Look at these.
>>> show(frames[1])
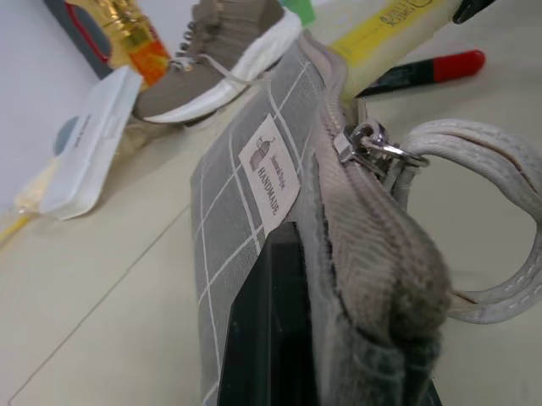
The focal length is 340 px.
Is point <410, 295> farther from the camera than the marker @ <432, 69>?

no

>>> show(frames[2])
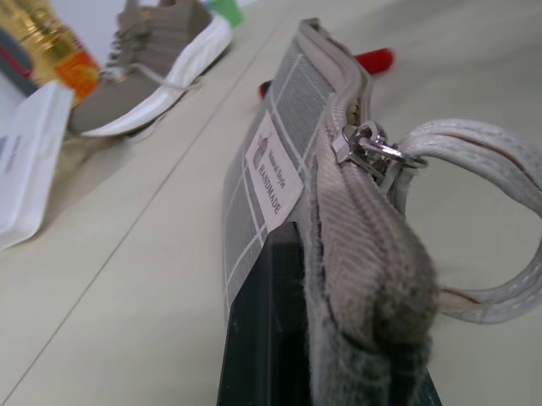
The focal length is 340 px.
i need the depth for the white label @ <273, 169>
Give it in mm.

Estimated at 134 millimetres.

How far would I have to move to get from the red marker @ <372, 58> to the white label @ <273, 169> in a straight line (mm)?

About 182 millimetres.

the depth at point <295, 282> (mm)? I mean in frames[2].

66 millimetres, roughly.

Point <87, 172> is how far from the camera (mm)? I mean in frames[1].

Somewhere near 341 millimetres.

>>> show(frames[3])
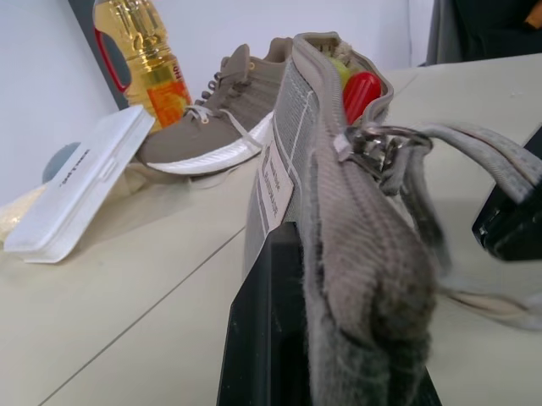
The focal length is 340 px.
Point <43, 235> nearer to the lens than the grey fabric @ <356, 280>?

no

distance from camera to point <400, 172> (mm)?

Around 67 millimetres.

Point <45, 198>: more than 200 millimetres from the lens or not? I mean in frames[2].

yes

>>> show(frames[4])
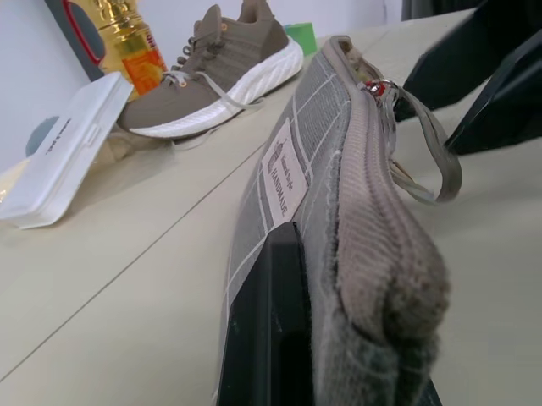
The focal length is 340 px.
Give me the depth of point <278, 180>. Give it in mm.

Around 137 millimetres.

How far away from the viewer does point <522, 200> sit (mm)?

That's 161 millimetres.

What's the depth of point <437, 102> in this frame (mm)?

Approximately 164 millimetres.

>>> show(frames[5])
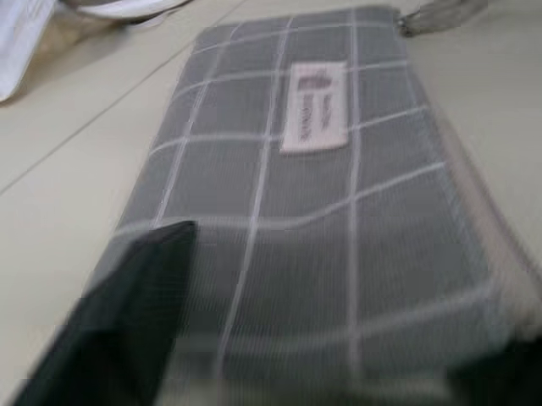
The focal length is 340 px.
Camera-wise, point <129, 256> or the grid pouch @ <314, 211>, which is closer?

The closer one is point <129, 256>.

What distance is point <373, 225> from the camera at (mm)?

90 millimetres or so.

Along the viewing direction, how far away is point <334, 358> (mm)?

Estimated at 73 millimetres.

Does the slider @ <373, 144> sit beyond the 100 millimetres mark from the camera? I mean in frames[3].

no

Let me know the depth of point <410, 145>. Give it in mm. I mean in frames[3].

Its depth is about 66 millimetres.

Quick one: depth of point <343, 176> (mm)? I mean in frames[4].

Around 74 millimetres.

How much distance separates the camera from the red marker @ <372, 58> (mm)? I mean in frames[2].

Around 263 millimetres.

